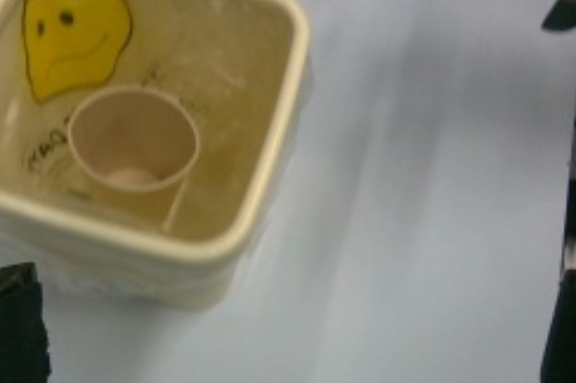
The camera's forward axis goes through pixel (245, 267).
Give the cup's coordinates in the camera frame, in cm, with axes x right, y down, z forward. (-7.8, -8.7, 36.5)
